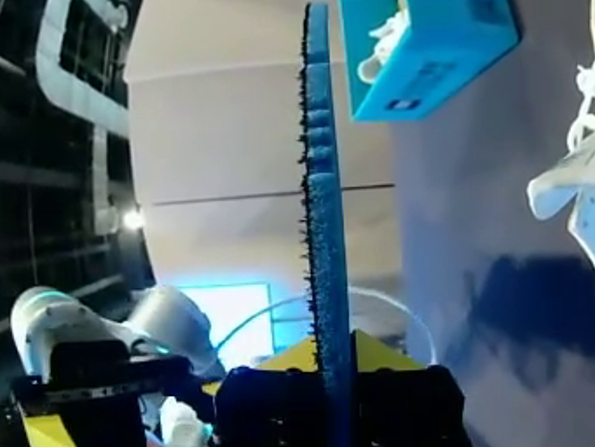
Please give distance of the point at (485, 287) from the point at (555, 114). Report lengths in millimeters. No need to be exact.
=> 287
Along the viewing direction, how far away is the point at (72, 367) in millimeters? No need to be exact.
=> 211
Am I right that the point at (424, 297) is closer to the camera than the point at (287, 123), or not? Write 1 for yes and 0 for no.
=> 1
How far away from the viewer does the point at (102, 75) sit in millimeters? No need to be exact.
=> 5184
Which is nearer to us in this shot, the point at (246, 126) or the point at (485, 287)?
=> point at (485, 287)
